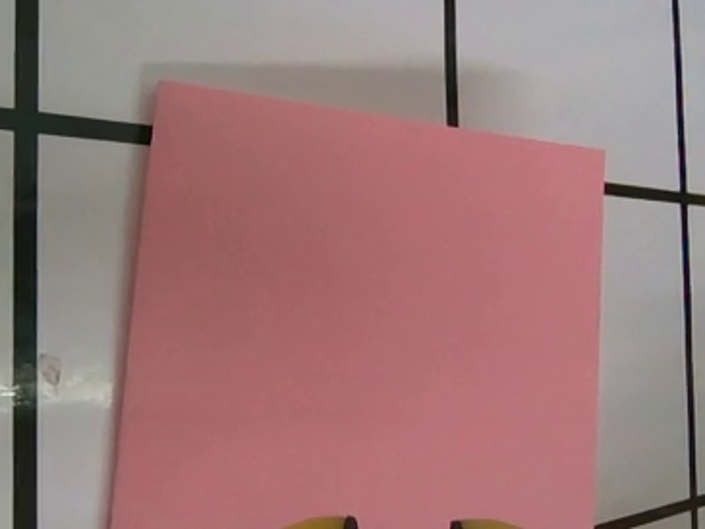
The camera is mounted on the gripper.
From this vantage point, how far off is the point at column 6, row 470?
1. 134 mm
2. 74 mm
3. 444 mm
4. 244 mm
1. 134 mm
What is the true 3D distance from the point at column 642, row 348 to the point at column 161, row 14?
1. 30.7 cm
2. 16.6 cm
2. 16.6 cm
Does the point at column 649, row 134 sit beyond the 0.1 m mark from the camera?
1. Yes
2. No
1. Yes
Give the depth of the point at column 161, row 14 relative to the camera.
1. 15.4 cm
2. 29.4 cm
1. 15.4 cm
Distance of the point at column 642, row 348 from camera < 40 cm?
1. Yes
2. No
1. Yes
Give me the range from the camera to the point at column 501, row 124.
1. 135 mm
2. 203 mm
2. 203 mm
